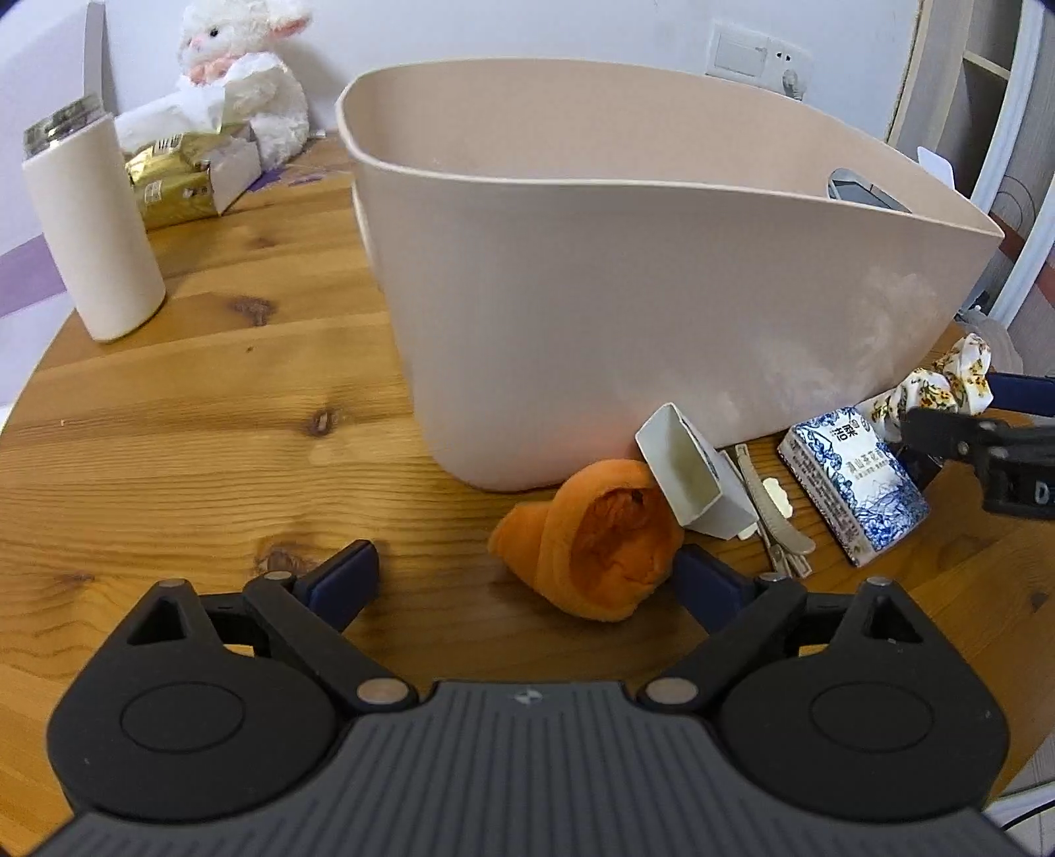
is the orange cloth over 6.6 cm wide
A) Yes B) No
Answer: B) No
